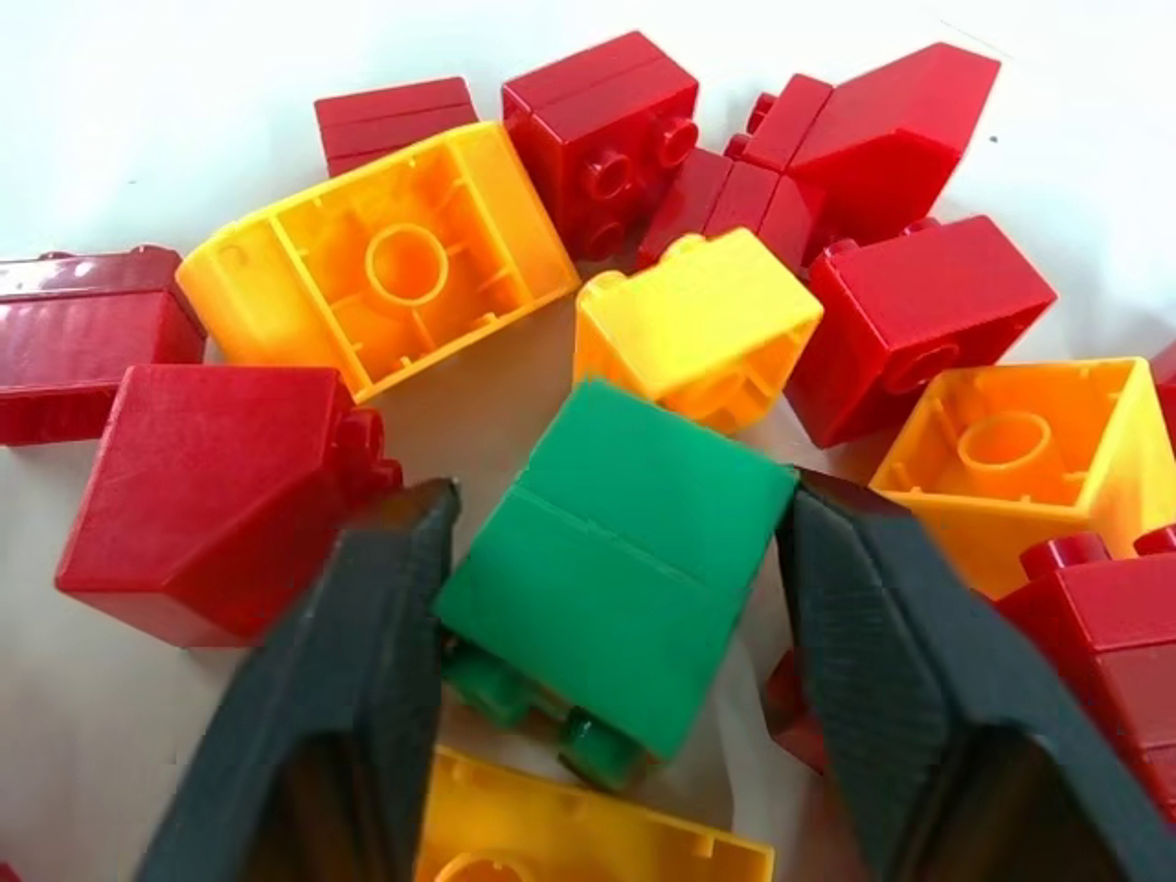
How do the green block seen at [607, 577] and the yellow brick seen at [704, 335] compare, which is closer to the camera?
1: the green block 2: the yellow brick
1
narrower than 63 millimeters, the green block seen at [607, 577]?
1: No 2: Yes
2
